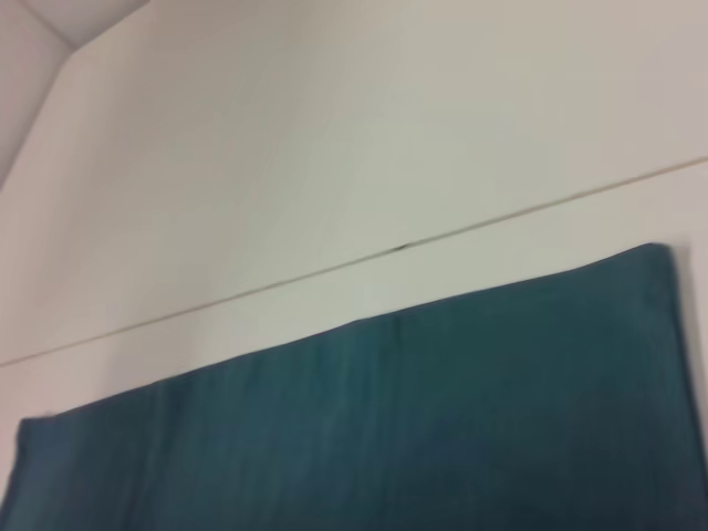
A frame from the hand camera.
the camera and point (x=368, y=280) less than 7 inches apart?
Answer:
No
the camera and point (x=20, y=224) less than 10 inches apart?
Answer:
No
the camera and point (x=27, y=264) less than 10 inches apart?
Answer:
No
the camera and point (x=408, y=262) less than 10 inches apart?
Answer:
No
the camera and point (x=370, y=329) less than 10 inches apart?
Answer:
No
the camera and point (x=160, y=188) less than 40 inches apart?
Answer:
Yes
